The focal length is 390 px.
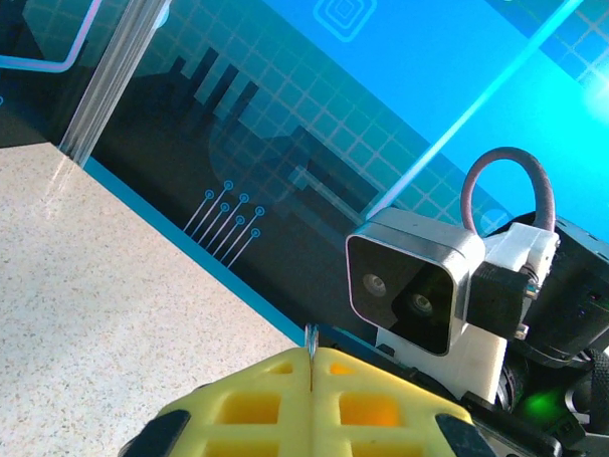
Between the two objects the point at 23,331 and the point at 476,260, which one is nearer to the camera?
the point at 476,260

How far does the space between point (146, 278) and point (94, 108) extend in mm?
330

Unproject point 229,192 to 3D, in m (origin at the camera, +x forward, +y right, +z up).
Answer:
(0.712, -0.136, 0.066)

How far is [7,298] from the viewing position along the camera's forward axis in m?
0.434

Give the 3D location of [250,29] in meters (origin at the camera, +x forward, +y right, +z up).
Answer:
(0.616, -0.085, 0.316)

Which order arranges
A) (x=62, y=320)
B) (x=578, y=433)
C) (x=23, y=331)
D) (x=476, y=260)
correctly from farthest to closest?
(x=62, y=320)
(x=23, y=331)
(x=578, y=433)
(x=476, y=260)

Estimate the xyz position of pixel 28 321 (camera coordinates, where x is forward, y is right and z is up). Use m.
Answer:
(0.430, -0.305, -0.103)

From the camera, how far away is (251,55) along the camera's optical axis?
2.062 ft

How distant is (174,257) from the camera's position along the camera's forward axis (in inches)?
26.39

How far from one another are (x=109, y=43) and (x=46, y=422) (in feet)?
1.834

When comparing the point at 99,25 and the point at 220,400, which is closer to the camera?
the point at 220,400

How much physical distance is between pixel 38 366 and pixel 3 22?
1.334ft

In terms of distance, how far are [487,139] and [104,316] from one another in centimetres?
59.7

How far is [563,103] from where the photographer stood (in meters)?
0.554

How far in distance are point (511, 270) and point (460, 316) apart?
0.074 feet

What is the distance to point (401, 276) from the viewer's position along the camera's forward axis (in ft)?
0.440

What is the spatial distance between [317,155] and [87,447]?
493mm

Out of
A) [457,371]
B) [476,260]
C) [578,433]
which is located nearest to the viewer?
[476,260]

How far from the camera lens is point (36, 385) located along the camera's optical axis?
38.9cm

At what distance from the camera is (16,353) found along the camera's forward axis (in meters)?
0.399

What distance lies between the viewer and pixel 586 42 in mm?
525

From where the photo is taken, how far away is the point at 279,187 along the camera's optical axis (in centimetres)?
68.8
